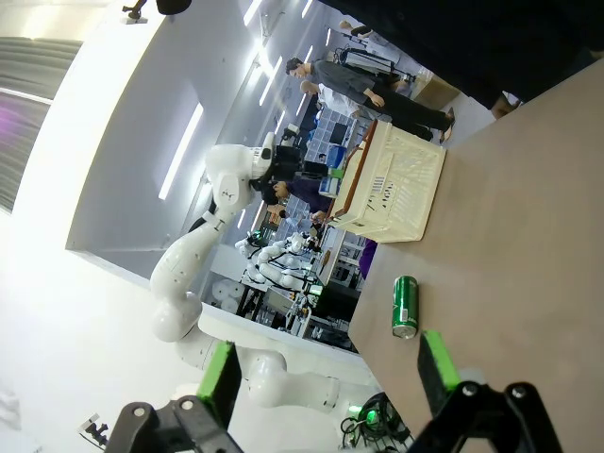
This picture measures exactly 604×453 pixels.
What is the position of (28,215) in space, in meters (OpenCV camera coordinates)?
(-1.490, -0.125, 1.528)

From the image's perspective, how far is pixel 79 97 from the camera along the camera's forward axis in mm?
1657

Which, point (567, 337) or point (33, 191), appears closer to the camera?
point (567, 337)

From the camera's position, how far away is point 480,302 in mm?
493

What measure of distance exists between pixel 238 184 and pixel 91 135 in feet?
4.366

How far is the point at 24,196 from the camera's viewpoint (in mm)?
1538

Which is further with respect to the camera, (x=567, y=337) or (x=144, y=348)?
(x=144, y=348)

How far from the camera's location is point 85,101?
5.427 feet

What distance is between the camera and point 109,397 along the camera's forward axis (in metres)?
1.294

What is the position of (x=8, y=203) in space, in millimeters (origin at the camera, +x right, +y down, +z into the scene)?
(-2072, -251, 1876)

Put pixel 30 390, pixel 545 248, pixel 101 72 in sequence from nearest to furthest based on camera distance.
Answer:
1. pixel 545 248
2. pixel 30 390
3. pixel 101 72

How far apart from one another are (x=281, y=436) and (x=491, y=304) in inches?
41.50

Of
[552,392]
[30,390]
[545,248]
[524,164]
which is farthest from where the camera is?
[30,390]

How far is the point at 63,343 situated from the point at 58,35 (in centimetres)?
250.7

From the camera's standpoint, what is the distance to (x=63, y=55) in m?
2.022

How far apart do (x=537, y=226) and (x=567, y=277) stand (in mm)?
115

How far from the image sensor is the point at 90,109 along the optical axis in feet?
5.404

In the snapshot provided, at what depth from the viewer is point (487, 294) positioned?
480 mm

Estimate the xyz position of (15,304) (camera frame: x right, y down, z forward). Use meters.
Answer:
(-1.478, 0.355, 1.373)

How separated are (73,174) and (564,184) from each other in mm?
1996

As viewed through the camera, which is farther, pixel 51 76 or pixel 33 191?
pixel 51 76

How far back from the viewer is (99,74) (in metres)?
1.690

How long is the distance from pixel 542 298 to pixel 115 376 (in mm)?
1562
